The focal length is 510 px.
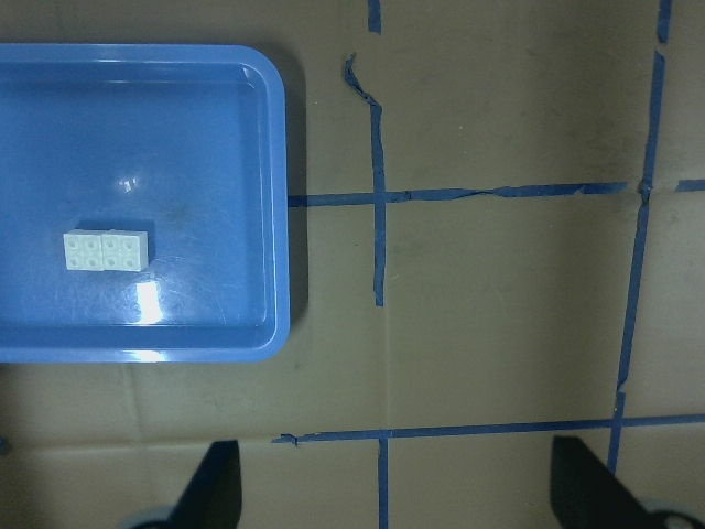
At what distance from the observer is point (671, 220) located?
0.463 metres

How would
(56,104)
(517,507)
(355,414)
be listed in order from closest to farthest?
(56,104) < (355,414) < (517,507)

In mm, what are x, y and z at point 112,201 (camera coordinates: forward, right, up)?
(449, -212, 56)

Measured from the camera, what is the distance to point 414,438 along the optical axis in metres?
0.518

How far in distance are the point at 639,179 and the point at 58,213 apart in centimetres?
51.3

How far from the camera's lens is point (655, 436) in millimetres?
524

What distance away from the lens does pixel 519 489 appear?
1.764 ft

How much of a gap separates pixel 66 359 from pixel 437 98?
398 millimetres

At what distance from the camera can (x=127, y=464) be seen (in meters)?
0.522

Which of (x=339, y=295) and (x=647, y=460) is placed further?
(x=647, y=460)

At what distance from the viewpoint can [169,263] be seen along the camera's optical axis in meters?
0.464

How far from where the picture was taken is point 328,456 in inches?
20.58

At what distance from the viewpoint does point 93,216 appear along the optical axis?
452 millimetres

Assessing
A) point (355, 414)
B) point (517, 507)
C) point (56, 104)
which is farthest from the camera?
point (517, 507)

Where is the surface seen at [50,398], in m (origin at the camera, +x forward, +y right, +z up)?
(0.501, -0.299, -0.131)

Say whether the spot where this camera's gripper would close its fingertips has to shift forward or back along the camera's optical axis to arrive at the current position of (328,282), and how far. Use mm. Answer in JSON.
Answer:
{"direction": "forward", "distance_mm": 312}

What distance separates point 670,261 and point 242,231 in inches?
15.47

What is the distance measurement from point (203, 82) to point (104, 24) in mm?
89

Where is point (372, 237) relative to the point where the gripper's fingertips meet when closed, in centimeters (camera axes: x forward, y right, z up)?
(30.1, 0.5, 8.2)

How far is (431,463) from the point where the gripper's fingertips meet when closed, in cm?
40.0

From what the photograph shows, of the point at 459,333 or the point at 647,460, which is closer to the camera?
the point at 459,333

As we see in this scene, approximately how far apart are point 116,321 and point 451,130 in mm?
350

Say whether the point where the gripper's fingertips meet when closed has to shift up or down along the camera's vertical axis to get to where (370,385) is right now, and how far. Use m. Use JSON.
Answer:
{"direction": "down", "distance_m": 0.060}

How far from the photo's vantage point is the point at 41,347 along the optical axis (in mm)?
456

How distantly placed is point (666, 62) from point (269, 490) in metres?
0.546

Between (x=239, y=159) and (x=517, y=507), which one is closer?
(x=239, y=159)

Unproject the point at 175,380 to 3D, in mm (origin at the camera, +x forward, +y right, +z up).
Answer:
(498, -174, -113)
